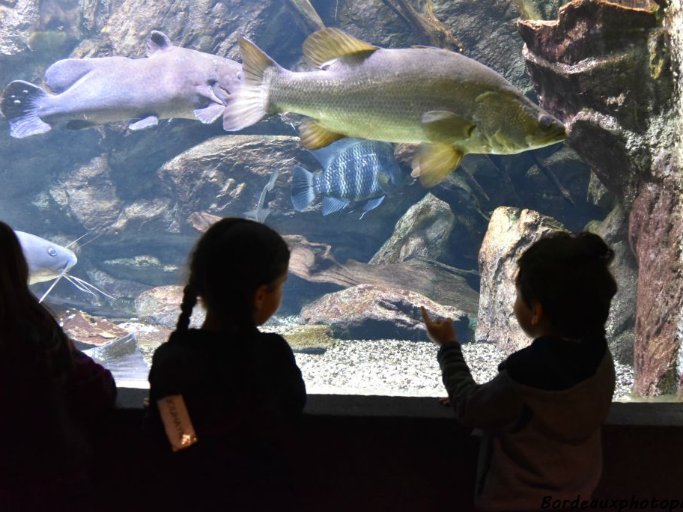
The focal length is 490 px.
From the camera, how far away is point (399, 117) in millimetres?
1829

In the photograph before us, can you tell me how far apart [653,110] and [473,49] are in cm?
331

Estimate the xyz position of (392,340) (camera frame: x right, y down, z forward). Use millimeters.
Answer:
(491, 822, 4734)

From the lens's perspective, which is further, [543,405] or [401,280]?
[401,280]

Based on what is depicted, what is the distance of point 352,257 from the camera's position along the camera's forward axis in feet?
29.1

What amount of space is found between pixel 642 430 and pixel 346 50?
1586 mm

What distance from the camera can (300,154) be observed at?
7.44 metres

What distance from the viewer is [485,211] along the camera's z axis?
20.1 feet

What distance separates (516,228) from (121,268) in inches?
313

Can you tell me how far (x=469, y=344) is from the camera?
4.41m

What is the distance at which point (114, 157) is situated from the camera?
29.7 feet

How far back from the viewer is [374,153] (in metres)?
5.50

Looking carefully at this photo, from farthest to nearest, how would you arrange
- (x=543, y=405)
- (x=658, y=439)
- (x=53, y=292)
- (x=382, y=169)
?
(x=53, y=292)
(x=382, y=169)
(x=658, y=439)
(x=543, y=405)

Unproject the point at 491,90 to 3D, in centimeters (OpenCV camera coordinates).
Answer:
(51, -57, 167)

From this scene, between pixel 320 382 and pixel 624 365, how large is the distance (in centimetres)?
216

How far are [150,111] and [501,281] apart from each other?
404cm

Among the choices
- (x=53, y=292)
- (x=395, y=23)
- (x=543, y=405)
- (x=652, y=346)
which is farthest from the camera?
(x=53, y=292)

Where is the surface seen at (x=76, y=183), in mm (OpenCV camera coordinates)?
(-5032, -1389, 9488)

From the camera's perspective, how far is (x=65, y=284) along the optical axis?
30.4 ft

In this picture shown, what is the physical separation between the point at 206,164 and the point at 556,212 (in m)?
5.10

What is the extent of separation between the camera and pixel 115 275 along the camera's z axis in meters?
9.82

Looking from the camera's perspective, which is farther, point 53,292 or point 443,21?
point 53,292
